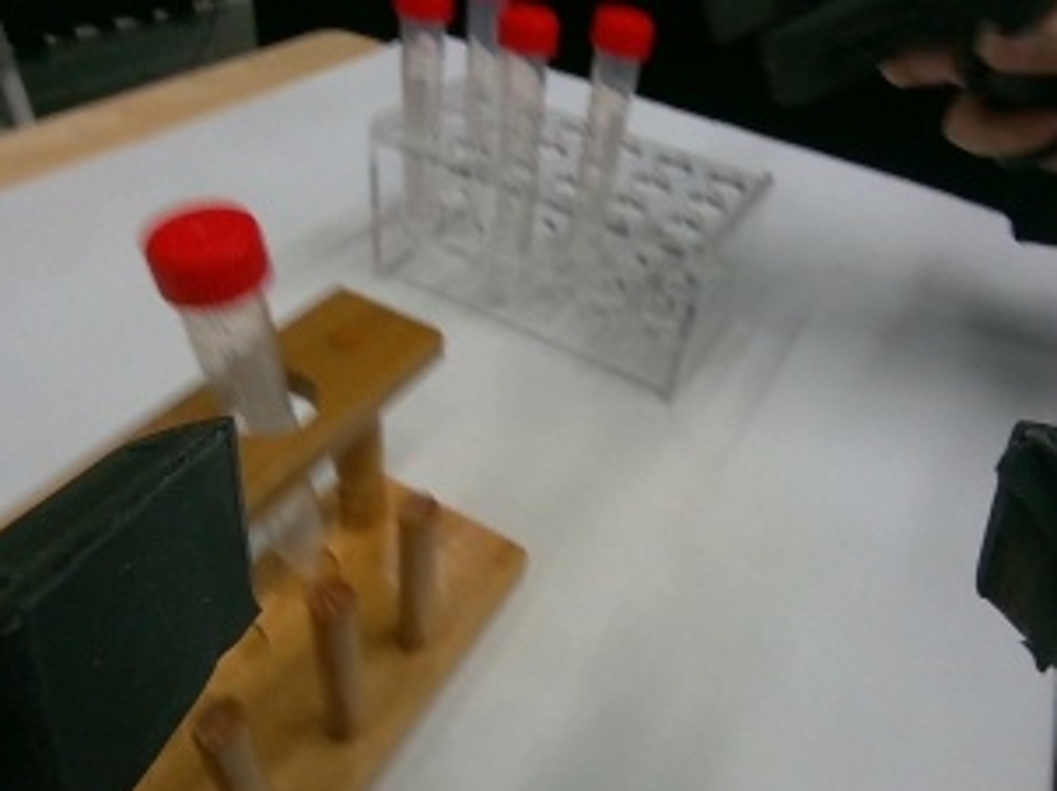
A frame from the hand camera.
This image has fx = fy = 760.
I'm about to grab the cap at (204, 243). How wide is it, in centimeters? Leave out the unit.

1.9

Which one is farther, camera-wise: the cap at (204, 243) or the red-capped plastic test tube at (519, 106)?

red-capped plastic test tube

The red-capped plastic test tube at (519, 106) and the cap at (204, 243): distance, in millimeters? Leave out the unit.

180

